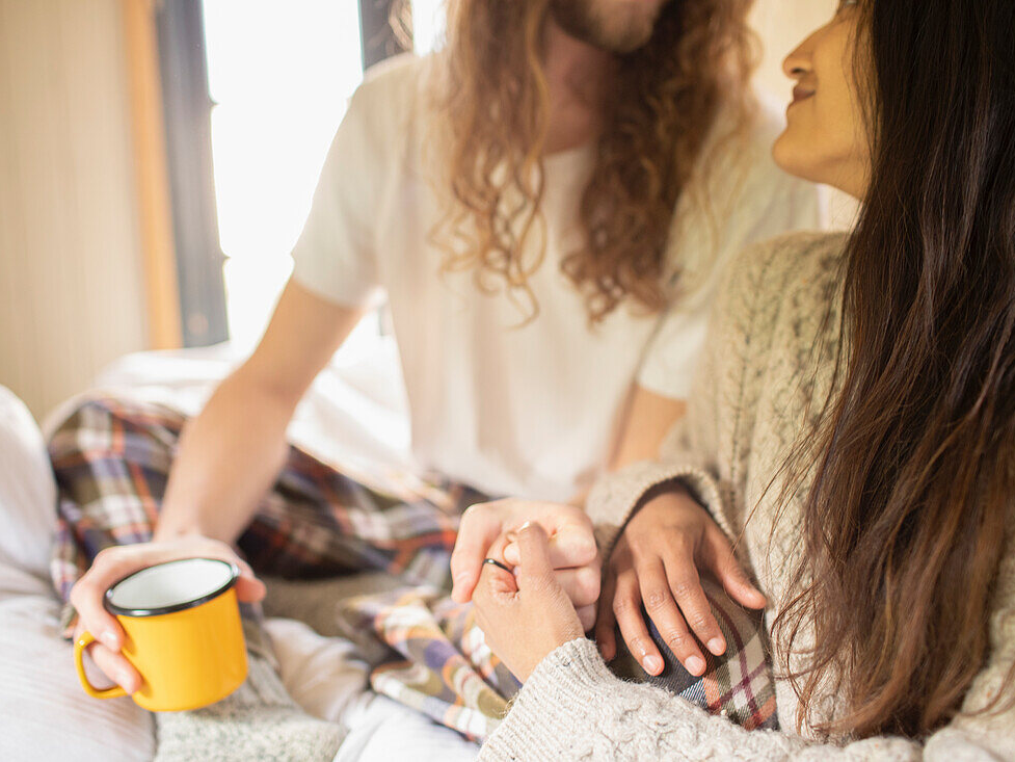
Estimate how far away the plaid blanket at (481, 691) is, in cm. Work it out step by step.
Opposite edges: (370, 672), (772, 669)
Physical size ≈ 28.9 cm
Size in the image = √((772 − 370)² + (672 − 669)²) = 402 px
Focal length ≈ 770 px
Distance from the camera = focal length × physical size / size in the image = 770 × 28.9 / 402 = 55.4 cm
